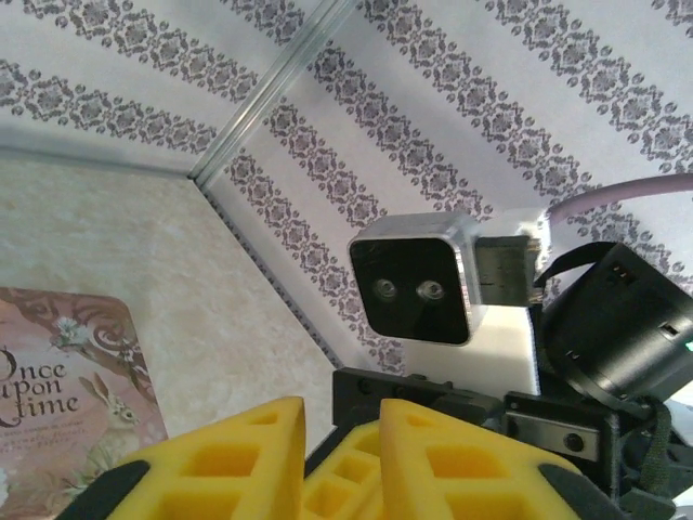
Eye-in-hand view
Operator: Distance from the jaw tips to the flat pink tin at <65, 379> along the approach axis in cm?
Robot: 17.3 centimetres.
Operator: How far must the arm move sideways so the gripper is aligned with the flat pink tin at <65, 379> in cm?
Robot: 20.6 centimetres to the left.
